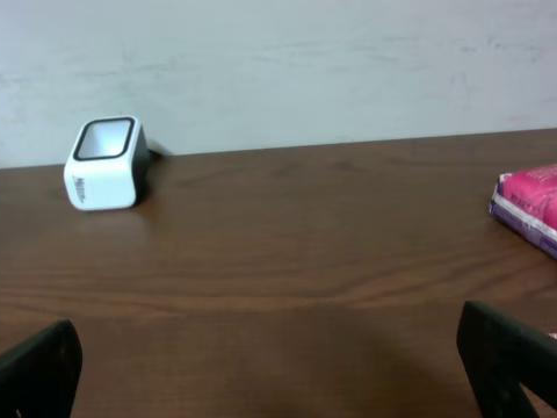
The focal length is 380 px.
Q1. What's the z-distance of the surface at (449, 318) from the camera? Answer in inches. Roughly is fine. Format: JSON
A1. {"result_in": 12}

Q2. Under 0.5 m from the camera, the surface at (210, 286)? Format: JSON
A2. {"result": true}

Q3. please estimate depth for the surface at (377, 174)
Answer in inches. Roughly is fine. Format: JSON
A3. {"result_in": 21}

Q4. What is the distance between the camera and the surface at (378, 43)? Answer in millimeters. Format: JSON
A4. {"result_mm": 527}

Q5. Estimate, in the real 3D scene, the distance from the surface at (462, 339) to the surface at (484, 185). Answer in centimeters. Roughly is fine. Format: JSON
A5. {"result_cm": 44}

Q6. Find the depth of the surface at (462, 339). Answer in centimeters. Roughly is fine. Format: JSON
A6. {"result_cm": 10}

